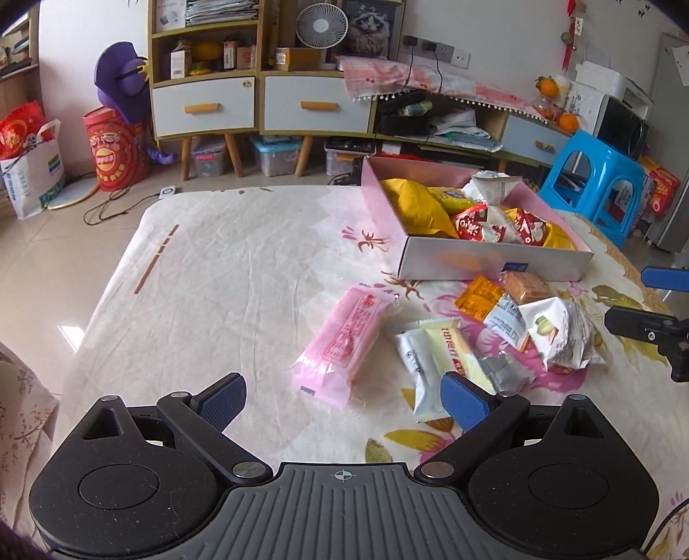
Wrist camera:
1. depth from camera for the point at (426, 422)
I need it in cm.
Estimated at 20 centimeters.
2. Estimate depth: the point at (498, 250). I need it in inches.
It's roughly 11 inches from the lens.
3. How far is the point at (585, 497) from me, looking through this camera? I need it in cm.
Roughly 4 centimeters from the viewpoint.
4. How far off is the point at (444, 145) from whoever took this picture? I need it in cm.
Somewhere near 107 centimeters.
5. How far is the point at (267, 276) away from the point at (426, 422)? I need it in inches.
~7 inches
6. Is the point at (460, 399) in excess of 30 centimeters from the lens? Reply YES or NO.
NO
